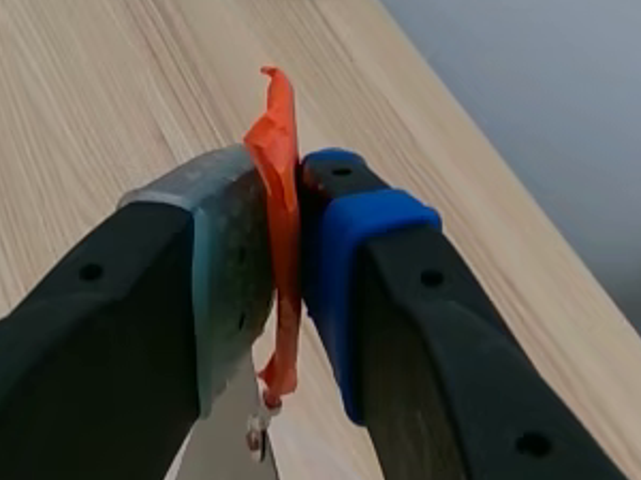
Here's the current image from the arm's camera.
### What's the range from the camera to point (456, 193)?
~54.0 centimetres

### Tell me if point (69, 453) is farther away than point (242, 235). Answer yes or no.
no

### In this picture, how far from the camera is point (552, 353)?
~48.0 centimetres

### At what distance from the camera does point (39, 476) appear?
~7.6 centimetres

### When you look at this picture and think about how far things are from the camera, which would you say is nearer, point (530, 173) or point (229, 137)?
point (229, 137)

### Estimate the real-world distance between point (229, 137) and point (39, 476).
~41.0 centimetres

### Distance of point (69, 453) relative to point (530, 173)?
~83.7 centimetres

